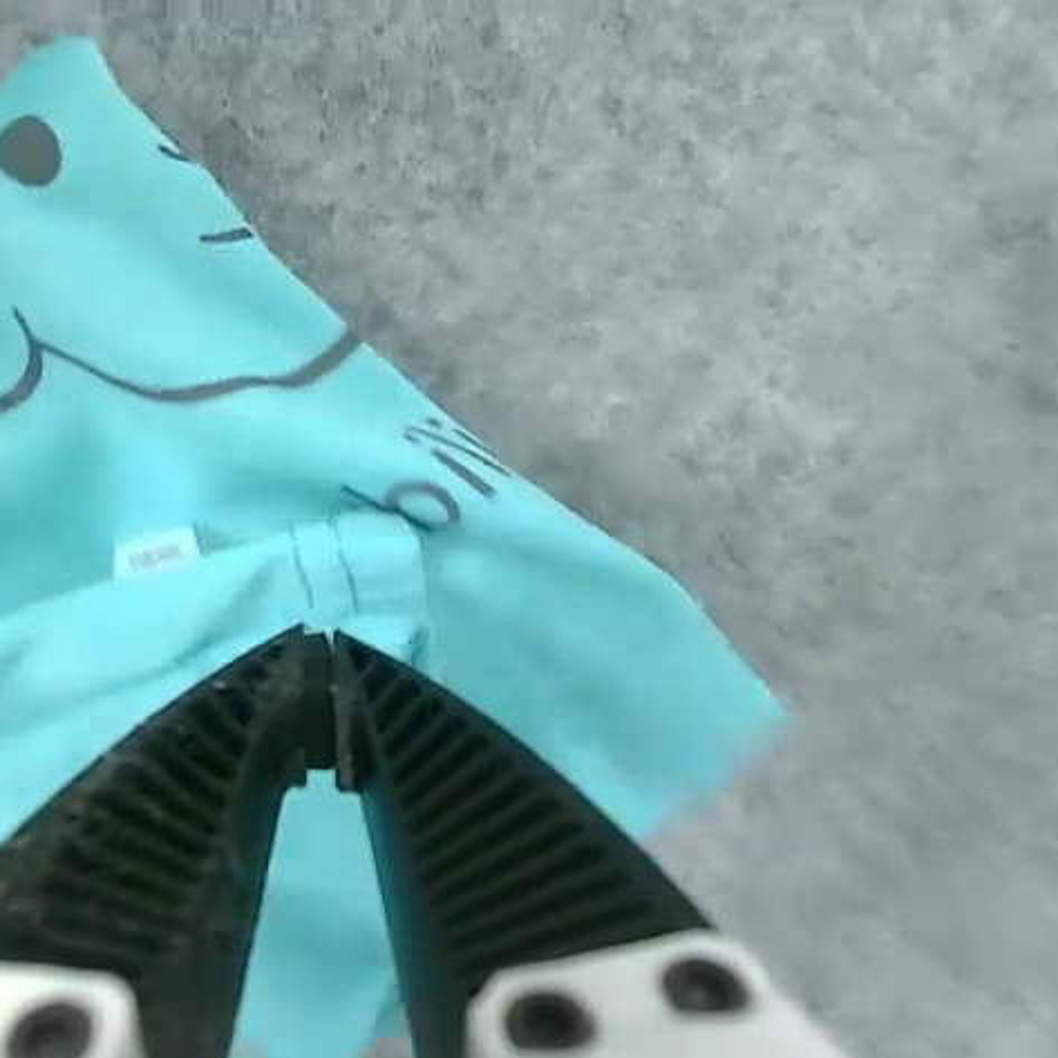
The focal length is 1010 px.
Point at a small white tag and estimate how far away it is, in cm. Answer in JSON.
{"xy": [171, 549], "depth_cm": 16.3}
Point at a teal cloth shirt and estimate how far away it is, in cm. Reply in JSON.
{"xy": [61, 448], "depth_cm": 15.9}
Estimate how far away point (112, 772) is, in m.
0.101
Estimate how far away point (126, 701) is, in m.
0.162
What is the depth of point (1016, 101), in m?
0.183
